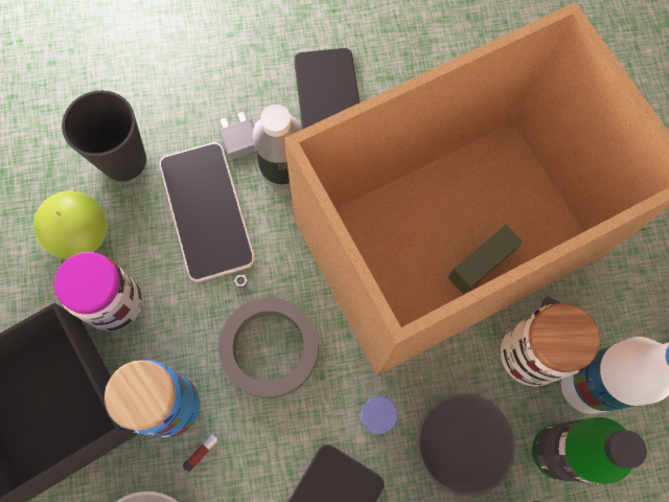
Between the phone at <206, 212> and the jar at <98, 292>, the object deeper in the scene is the phone.
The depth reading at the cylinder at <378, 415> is 72.1 cm.
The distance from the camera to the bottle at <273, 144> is 73.3 cm.
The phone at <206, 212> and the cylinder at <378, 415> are 30.1 cm apart.
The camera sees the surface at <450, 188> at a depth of 82.9 cm.
